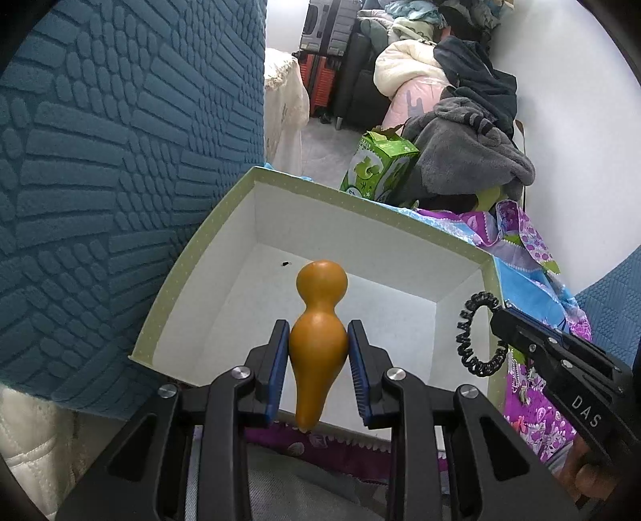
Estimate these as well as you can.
How long would a straight line from the open white box at pixel x=361, y=249 to the spot at x=172, y=314 be? A rough figure will do.

18 centimetres

Compute the depth of the open white box at pixel x=361, y=249 in camera coordinates. A rough figure will do.

24 centimetres

Camera-wise, the spot at x=400, y=164 or the spot at x=119, y=171, which is closer?

the spot at x=119, y=171

From the camera, how far is the spot at x=268, y=212? A rough figure will do.

24 centimetres

